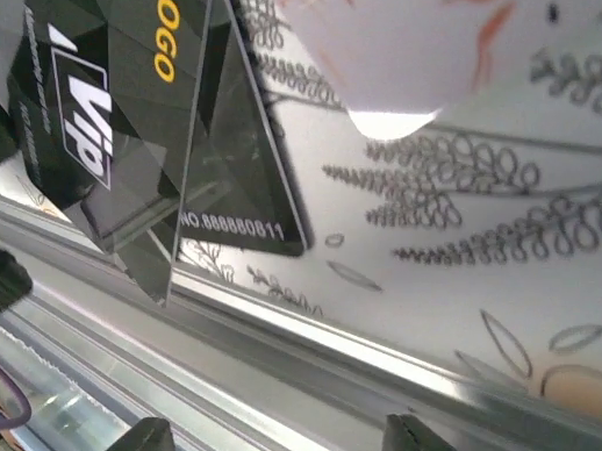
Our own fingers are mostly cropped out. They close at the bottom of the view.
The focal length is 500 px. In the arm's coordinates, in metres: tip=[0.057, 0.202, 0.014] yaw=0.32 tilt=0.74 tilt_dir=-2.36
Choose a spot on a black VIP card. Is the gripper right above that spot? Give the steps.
Black VIP card: pixel (250, 215)
Going straight down, the gripper lands at: (344, 374)
Error right in the picture ≈ -0.015 m
Error up in the picture ≈ 0.041 m
Picture right, in the arm's axes = (cos(yaw), sin(yaw)) = (cos(0.32), sin(0.32)) = (0.949, 0.315)
Picture up, in the arm's axes = (-sin(yaw), cos(yaw)) = (-0.315, 0.949)
Move = error right * picture right + error up * picture up = -0.015 * (0.949, 0.315) + 0.041 * (-0.315, 0.949) = (-0.027, 0.034) m
Goal = tip + move = (0.057, 0.202) + (-0.027, 0.034) = (0.030, 0.236) m
Length of the move = sqrt((-0.027)^2 + 0.034^2) = 0.043 m
Lined up (within 0.02 m)? 0.043 >= 0.02, so no
